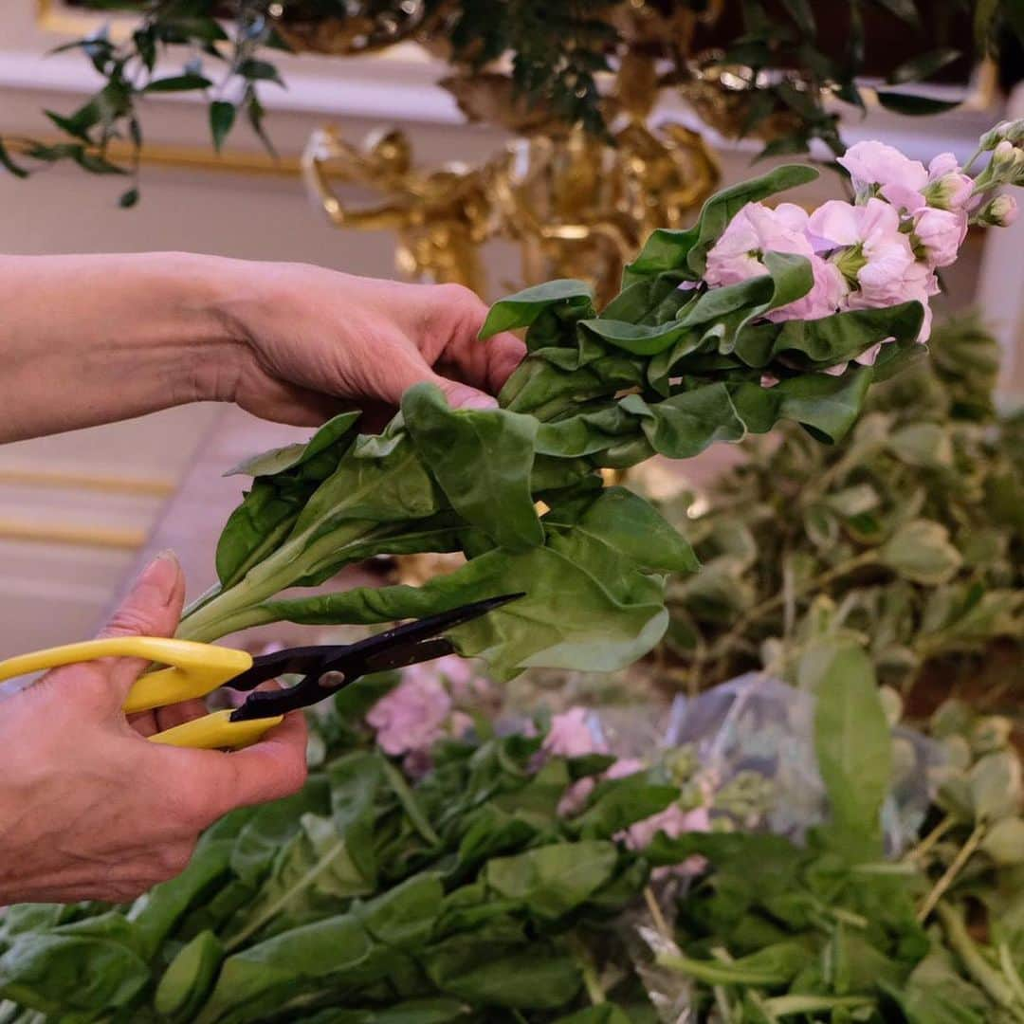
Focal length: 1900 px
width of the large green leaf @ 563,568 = 4.9cm
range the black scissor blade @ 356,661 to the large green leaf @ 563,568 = 8.7cm
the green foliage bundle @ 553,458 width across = 11.8cm
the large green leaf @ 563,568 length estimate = 14.1cm
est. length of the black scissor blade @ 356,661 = 10.8cm
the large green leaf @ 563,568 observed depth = 61.8cm
